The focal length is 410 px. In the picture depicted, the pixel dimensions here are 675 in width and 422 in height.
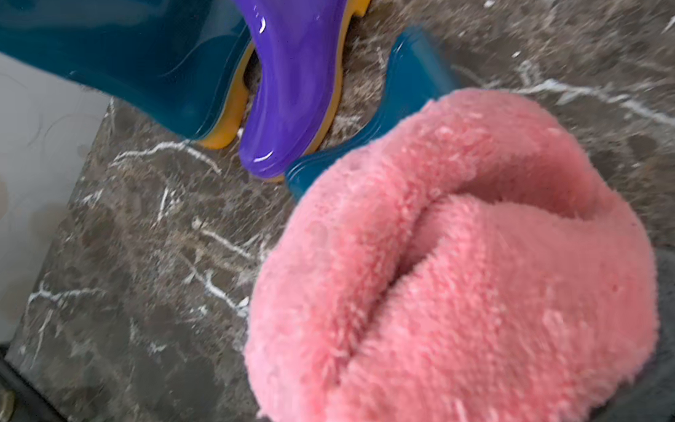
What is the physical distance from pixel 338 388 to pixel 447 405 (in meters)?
0.018

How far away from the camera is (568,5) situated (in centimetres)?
29.0

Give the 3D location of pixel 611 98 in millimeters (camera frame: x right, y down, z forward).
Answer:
(183, -70, 253)

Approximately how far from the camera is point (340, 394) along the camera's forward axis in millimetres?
67

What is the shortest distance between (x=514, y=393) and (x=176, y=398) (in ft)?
1.356

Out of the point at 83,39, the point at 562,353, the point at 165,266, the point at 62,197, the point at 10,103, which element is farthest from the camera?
the point at 62,197

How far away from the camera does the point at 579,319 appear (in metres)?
0.066

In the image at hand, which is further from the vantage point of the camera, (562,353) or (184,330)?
(184,330)

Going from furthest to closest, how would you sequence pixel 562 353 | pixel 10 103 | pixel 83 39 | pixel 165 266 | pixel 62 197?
1. pixel 62 197
2. pixel 10 103
3. pixel 165 266
4. pixel 83 39
5. pixel 562 353

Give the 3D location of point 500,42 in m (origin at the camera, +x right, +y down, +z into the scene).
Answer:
(0.130, -0.124, 0.315)

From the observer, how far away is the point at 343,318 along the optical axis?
0.234 ft

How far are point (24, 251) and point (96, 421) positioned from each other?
0.326 meters

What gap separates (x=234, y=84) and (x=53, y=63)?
157mm

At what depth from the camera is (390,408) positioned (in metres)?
0.063

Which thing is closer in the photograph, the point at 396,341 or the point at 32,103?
the point at 396,341

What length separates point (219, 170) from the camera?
475mm

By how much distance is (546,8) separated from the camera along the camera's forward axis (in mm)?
300

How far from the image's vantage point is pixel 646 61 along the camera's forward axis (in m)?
0.246

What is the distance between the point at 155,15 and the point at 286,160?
18.0 centimetres

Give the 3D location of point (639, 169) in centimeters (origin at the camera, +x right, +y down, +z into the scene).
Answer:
(18.7, -2.4, 23.1)

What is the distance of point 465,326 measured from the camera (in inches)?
2.53

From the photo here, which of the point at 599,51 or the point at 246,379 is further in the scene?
the point at 246,379

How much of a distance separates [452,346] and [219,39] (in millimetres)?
455
